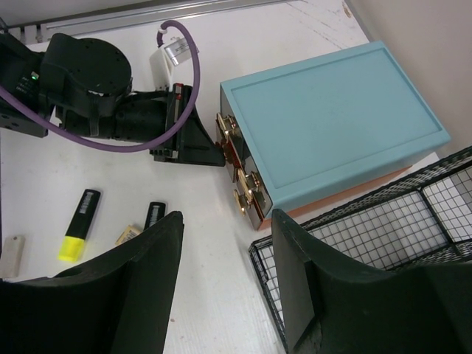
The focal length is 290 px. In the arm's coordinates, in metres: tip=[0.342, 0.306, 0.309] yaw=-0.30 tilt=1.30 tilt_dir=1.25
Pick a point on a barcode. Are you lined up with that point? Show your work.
Barcode: at (89, 195)
Spot straight below the gripper: (215, 275)
Gap right in the image: about -0.188 m
Gap up in the image: about 0.110 m
Image right, in the arm's axes = (cos(yaw), sin(yaw)) = (cos(-0.30), sin(-0.30)) = (0.955, -0.296)
Image up, in the arm's axes = (-sin(yaw), cos(yaw)) = (0.296, 0.955)
Move = gap right * image right + gap up * image up = -0.188 * (0.955, -0.296) + 0.110 * (0.296, 0.955) = (-0.147, 0.161) m
Goal = tip + move = (0.342, 0.306) + (-0.147, 0.161) = (0.195, 0.467) m
Distance to move = sqrt((-0.147)^2 + 0.161^2) = 0.218 m
Lined up (within 0.02 m)? 0.218 >= 0.02, so no
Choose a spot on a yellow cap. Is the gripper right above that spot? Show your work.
Yellow cap: at (72, 245)
Spot straight below the gripper: (215, 275)
Gap right in the image: about -0.197 m
Gap up in the image: about 0.037 m
Image right, in the arm's axes = (cos(yaw), sin(yaw)) = (cos(-0.30), sin(-0.30)) = (0.955, -0.296)
Image up, in the arm's axes = (-sin(yaw), cos(yaw)) = (0.296, 0.955)
Move = gap right * image right + gap up * image up = -0.197 * (0.955, -0.296) + 0.037 * (0.296, 0.955) = (-0.177, 0.094) m
Goal = tip + move = (0.342, 0.306) + (-0.177, 0.094) = (0.165, 0.400) m
Distance to move = sqrt((-0.177)^2 + 0.094^2) = 0.200 m
Lined up (within 0.02 m)? 0.200 >= 0.02, so no
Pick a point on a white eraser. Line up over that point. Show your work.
White eraser: at (12, 251)
Spot straight below the gripper: (215, 275)
Gap right in the image: about -0.277 m
Gap up in the image: about 0.028 m
Image right, in the arm's axes = (cos(yaw), sin(yaw)) = (cos(-0.30), sin(-0.30)) = (0.955, -0.296)
Image up, in the arm's axes = (-sin(yaw), cos(yaw)) = (0.296, 0.955)
Move = gap right * image right + gap up * image up = -0.277 * (0.955, -0.296) + 0.028 * (0.296, 0.955) = (-0.256, 0.109) m
Goal = tip + move = (0.342, 0.306) + (-0.256, 0.109) = (0.086, 0.415) m
Distance to move = sqrt((-0.256)^2 + 0.109^2) = 0.278 m
Lined up before moving (within 0.02 m)? 0.278 >= 0.02, so no
